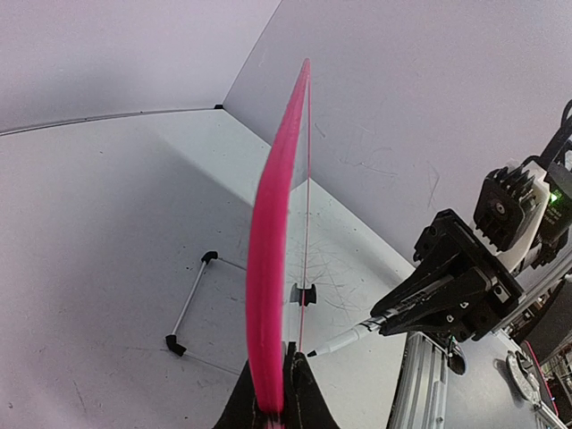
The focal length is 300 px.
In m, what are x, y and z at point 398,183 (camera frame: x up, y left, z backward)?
(0.065, -0.304, -0.732)

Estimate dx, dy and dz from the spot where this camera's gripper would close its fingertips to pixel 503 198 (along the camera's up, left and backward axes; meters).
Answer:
(0.058, -0.134, -0.054)

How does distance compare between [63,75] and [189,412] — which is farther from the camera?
[63,75]

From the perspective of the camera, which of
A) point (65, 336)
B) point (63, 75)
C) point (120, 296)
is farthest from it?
point (63, 75)

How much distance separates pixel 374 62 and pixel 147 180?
596 millimetres

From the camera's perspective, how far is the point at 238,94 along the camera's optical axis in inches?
34.43

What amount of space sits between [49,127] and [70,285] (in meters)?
0.317

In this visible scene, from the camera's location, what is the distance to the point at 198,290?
0.357 metres

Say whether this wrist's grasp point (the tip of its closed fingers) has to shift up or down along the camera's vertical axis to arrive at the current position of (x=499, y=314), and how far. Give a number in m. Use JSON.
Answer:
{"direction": "down", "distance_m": 0.030}

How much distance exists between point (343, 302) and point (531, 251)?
32.7 centimetres

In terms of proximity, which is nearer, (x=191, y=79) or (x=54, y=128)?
(x=54, y=128)

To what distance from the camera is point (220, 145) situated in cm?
67.7

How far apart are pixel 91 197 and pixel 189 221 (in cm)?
14.9

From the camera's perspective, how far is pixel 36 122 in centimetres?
41.3

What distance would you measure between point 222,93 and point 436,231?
0.796 metres

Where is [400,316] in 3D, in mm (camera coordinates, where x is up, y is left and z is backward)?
(-73, -83, -187)

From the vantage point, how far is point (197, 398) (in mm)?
253

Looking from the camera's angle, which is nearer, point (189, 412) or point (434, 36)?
point (189, 412)

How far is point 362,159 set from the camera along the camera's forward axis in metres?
0.759

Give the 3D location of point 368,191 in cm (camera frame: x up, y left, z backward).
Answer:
(4.6, -23.6, -77.2)

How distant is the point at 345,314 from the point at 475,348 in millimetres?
425

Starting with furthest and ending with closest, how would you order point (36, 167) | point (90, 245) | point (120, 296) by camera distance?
1. point (36, 167)
2. point (90, 245)
3. point (120, 296)

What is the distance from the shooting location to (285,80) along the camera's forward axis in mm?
798

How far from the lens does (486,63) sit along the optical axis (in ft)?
1.790

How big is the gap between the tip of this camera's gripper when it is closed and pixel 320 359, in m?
0.317

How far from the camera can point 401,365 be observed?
431mm

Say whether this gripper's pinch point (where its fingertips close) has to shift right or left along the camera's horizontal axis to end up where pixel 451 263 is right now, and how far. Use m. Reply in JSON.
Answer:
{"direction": "right", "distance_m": 0.126}
